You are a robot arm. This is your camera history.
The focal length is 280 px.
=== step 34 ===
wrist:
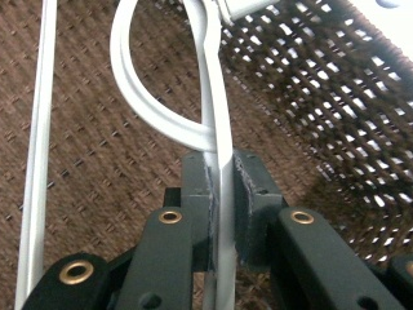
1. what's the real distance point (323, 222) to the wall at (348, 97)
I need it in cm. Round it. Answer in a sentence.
The direct distance between point (323, 222) and the wall at (348, 97) works out to 13 centimetres.
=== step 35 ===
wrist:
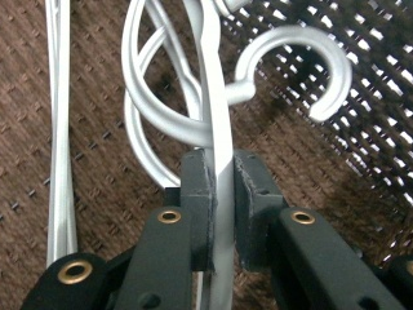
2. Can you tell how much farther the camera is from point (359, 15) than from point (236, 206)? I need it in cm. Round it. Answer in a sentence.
Along the optical axis, point (359, 15) is offset behind point (236, 206) by 5 centimetres.
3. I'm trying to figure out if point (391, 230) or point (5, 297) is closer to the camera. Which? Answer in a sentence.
Between point (391, 230) and point (5, 297), the one closer to the camera is point (5, 297).
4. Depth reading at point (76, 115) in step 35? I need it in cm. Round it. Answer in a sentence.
The distance from the camera to point (76, 115) in step 35 comes out to 19 centimetres.
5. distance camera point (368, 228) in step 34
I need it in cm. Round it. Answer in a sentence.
The range from the camera to point (368, 228) in step 34 is 21 centimetres.
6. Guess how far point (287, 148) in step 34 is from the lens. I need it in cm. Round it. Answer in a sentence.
Point (287, 148) in step 34 sits 24 centimetres from the camera.
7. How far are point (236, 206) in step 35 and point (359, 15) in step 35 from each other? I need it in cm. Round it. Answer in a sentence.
A straight line from point (236, 206) in step 35 to point (359, 15) in step 35 would be 12 centimetres long.
